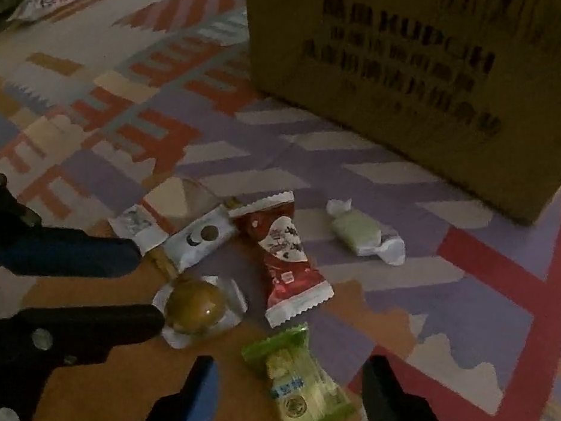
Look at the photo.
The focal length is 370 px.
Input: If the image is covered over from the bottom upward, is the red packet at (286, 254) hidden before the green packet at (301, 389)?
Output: No
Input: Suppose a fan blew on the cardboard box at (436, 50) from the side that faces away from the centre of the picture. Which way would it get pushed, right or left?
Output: Left
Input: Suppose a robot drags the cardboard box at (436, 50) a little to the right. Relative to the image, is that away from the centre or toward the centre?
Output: Away from the centre
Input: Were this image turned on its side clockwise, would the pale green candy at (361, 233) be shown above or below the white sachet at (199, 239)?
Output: Below
